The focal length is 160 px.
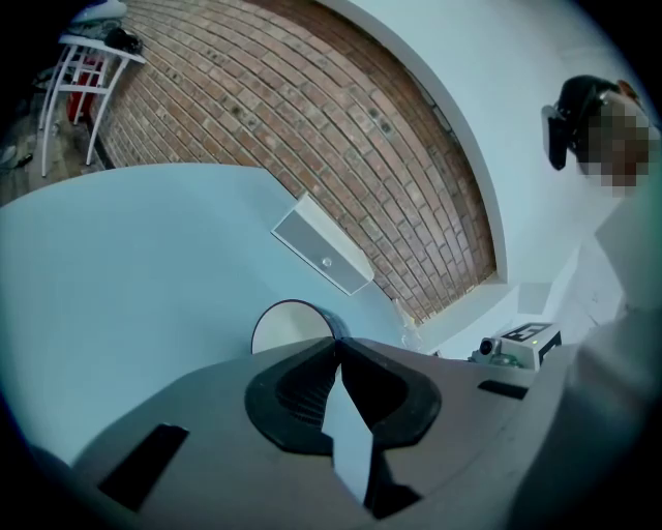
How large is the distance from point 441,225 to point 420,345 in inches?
21.79

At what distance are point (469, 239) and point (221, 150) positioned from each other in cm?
119.7

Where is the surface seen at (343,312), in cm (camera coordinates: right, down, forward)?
(2.4, 10.3, 32.1)

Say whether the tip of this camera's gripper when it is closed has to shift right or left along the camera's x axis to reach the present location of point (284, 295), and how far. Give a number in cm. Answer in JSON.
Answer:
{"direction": "left", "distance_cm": 7.6}

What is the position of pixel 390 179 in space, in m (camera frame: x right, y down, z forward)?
(0.220, -0.320, 0.536)

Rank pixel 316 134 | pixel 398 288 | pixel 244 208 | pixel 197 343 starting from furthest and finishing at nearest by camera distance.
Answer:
pixel 398 288 > pixel 316 134 > pixel 244 208 > pixel 197 343

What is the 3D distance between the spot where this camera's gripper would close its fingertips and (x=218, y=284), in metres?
0.136

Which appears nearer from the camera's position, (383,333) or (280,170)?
(383,333)

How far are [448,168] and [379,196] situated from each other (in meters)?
0.333

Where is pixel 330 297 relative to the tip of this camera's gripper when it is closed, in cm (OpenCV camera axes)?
(-1.3, 1.7, 20.5)

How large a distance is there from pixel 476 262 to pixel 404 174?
0.674m

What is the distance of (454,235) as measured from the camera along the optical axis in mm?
642

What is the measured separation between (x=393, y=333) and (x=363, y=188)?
0.536 m

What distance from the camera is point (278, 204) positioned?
0.402 m

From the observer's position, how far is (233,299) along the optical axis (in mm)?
147

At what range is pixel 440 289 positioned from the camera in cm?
79.6

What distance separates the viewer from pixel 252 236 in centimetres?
23.6

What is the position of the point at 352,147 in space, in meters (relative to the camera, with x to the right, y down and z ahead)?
(0.069, -0.414, 0.482)

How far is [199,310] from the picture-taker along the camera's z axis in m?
0.111

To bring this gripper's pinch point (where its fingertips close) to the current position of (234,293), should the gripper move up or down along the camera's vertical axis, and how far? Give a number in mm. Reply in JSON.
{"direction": "up", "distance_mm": 20}

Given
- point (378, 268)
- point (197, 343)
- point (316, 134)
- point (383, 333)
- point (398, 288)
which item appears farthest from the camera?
point (398, 288)

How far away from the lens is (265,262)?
0.225 meters

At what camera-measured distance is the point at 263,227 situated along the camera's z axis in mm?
275

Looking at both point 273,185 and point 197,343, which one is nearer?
point 197,343

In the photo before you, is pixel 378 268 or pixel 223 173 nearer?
pixel 223 173

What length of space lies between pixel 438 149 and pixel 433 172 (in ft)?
0.316

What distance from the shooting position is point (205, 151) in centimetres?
44.7
